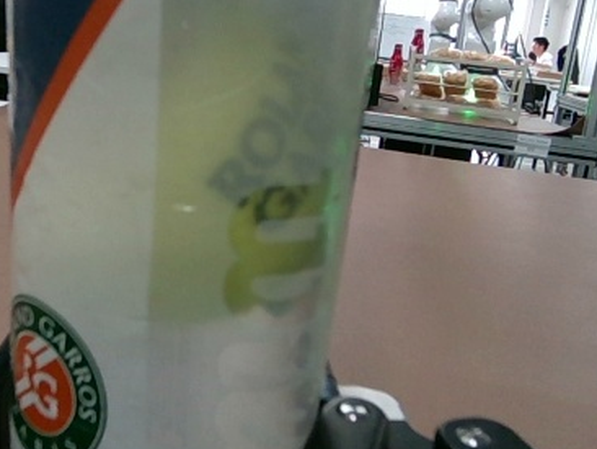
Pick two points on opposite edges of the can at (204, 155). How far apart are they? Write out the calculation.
Actual span ≈ 5.8 cm
Endpoints: (13, 155), (354, 155)
Span in pixels = 354 - 13 = 341 px
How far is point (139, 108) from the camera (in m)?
0.10
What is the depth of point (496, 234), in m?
0.64
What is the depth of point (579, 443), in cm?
30.0
